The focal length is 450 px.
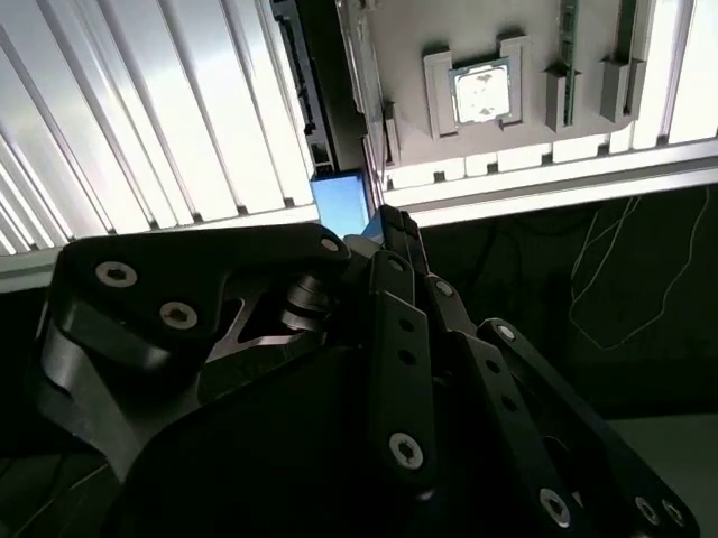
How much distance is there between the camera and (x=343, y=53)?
0.498ft

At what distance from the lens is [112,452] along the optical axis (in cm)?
6.7

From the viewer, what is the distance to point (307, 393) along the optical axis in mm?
77

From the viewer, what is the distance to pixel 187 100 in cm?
31.5

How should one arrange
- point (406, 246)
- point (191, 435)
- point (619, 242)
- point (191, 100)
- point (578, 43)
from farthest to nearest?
point (619, 242)
point (191, 100)
point (578, 43)
point (406, 246)
point (191, 435)

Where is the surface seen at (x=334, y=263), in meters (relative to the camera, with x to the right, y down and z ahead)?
(-0.006, -0.001, 0.112)

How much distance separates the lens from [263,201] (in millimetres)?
355

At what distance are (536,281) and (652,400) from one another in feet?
2.534

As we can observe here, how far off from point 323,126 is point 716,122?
0.301 metres

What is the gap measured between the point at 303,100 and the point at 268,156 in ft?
0.594

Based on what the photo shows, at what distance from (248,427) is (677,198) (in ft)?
4.901

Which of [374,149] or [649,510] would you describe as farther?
[374,149]

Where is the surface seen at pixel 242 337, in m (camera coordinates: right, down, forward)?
(-0.026, 0.016, 0.102)

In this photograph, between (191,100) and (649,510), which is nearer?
(649,510)

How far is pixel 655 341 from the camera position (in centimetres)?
150.4

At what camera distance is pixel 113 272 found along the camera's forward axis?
0.244 ft

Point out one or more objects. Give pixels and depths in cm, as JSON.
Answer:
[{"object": "disk", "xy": [338, 205], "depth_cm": 18.0}]

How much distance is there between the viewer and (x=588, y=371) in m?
1.575
